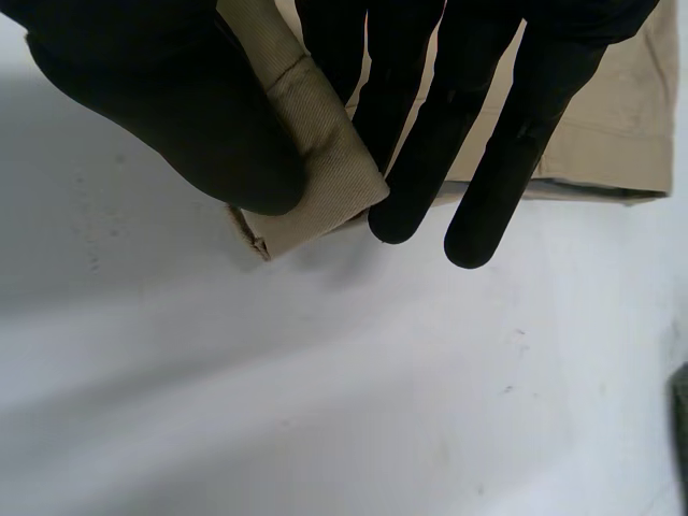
Question: Ranking the spot at pixel column 235, row 371 and the spot at pixel column 96, row 397 by distance from the camera, which comes out farther?
Answer: spot at pixel column 235, row 371

Question: So how far away from us is the spot at pixel column 478, row 234 in this picture (centimeters)? Leave out the unit.
Answer: 12.2

Question: Calculate the distance from the spot at pixel column 478, row 234 to the spot at pixel column 630, row 143. In centimeters, please. Leave out the unit.
Answer: 28.0

Question: The spot at pixel column 159, row 387 is less than 29 cm from camera, true?
Answer: yes

Question: Please compute the straight-line distance between the spot at pixel column 144, row 431 and the spot at pixel column 619, row 55. In centimeters, please. Leave out the unit.
Answer: 39.3

Question: camera to the spot at pixel column 144, row 431 distance pls
In centimeters, please. Leave out the unit.
Answer: 15.0

Question: Estimate depth: the spot at pixel column 619, row 55. In centimeters, please. Leave out the unit.
Answer: 31.9

